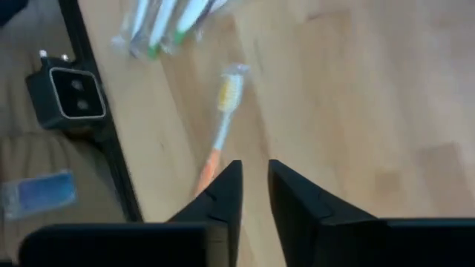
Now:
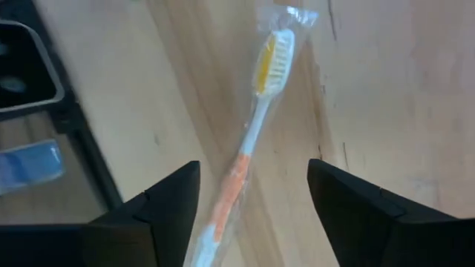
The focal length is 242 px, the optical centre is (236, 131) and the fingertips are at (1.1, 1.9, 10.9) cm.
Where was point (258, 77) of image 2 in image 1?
[220, 98]
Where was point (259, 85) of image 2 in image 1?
[221, 102]
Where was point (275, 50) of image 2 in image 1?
[230, 83]
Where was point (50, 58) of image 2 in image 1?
[100, 91]
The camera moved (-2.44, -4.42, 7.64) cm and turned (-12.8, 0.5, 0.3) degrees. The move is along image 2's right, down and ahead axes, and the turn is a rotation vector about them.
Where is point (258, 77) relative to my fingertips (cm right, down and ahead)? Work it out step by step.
Same point in image 1: (220, 98)
Lens distortion: small
Corrected for the turn = (220, 98) rotated by (12.8, -0.5, -0.3) degrees = (217, 40)
Parallax in x = 217 - 258 = -41 px
Pixels from centre = 217 - 236 = -19 px
Depth = (focal length * move right - pixels from centre * move ahead) / parallax = (242 * (-2.44) - (-19) * 7.64) / (-41) = (-590.48 - (-145.16)) / (-41) = -445.32 / (-41) = 10.9 cm
Right of the camera = (x - centre x) * depth / focal length = (258 - 236) * 10.9 / 242 = 1.0 cm
Down from the camera = (y - centre y) * depth / focal length = (77 - 131) * 10.9 / 242 = -2.4 cm
From the fingertips = (right, down, depth) - fingertips = (1.0, -2.4, 10.9) - (1.1, 1.9, 10.9) = (-0.1, -4.3, 0.0) cm
Would the fingertips close on that exact spot? no
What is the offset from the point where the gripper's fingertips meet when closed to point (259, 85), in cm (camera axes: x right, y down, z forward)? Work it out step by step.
Same point in image 1: (221, 102)
Lens distortion: small
Corrected for the turn = (221, 102) rotated by (12.8, -0.5, -0.3) degrees = (218, 45)
Parallax in x = 218 - 259 = -41 px
Pixels from centre = 218 - 236 = -18 px
Depth = (focal length * move right - pixels from centre * move ahead) / parallax = (242 * (-2.44) - (-18) * 7.64) / (-41) = (-590.48 - (-137.52)) / (-41) = -452.96 / (-41) = 11.0 cm
Right of the camera = (x - centre x) * depth / focal length = (259 - 236) * 11.0 / 242 = 1.0 cm
Down from the camera = (y - centre y) * depth / focal length = (85 - 131) * 11.0 / 242 = -2.1 cm
From the fingertips = (right, down, depth) - fingertips = (1.0, -2.1, 11.0) - (1.1, 1.9, 10.9) = (-0.1, -4.0, 0.1) cm
Would the fingertips close on that exact spot? no
